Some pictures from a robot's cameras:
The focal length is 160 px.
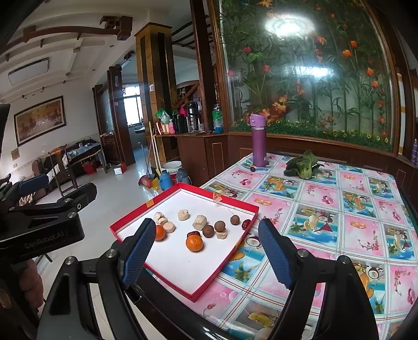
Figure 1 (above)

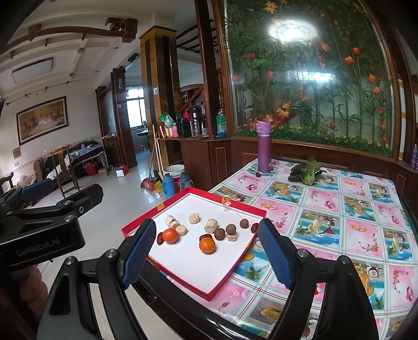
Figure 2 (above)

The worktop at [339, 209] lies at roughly thirty-six centimetres from the camera.
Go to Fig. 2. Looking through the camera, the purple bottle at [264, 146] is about sixty-five centimetres away.
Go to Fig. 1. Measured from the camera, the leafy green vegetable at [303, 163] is forty-nine centimetres away.
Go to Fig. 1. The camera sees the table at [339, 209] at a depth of thirty-three centimetres.
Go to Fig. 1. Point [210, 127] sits one hundred seventy-three centimetres from the camera.
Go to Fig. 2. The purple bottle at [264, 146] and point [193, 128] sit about one hundred forty-four centimetres from each other.
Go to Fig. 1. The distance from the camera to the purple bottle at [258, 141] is sixty-three centimetres.
